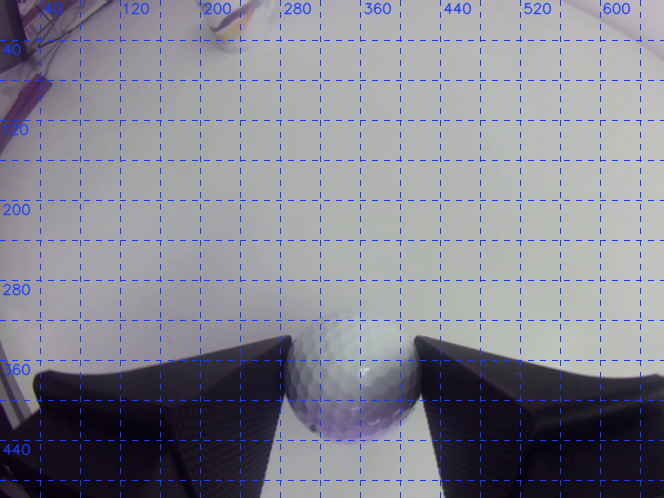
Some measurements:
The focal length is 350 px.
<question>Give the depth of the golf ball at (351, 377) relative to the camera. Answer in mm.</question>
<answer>104 millimetres</answer>
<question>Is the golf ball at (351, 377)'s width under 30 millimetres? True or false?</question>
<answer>false</answer>
